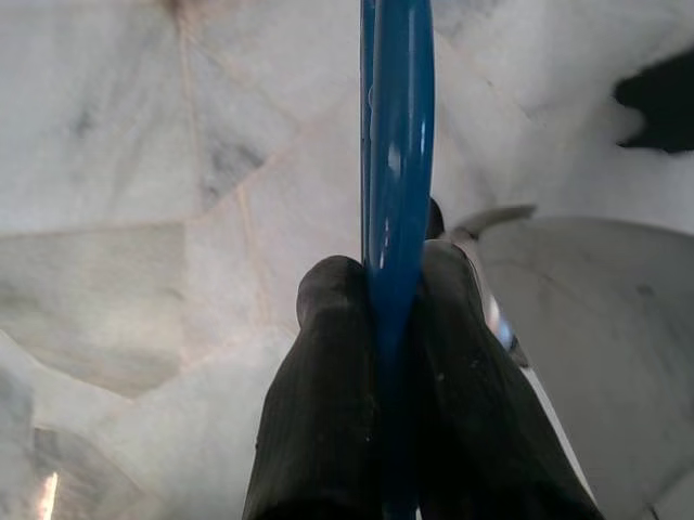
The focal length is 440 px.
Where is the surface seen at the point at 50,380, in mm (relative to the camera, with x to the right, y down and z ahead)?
(-481, 194, 705)

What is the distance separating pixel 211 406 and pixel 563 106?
0.705m

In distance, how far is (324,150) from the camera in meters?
0.638

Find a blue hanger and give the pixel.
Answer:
(396, 163)

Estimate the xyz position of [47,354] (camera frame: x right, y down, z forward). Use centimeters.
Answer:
(-48.0, 15.0, 69.6)

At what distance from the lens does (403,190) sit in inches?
2.61

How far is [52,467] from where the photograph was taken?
2.410 feet

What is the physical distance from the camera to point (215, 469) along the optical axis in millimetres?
730

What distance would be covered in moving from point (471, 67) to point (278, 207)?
13.42 inches

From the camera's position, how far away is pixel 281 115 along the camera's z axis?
0.635 meters

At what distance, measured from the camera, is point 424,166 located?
0.067 metres

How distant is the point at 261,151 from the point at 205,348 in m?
0.318

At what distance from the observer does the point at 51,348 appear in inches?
27.30

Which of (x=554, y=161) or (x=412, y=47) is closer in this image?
(x=412, y=47)

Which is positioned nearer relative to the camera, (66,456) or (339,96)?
(339,96)

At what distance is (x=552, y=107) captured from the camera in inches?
24.68

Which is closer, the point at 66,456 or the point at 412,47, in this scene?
the point at 412,47

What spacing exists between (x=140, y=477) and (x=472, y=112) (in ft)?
2.578
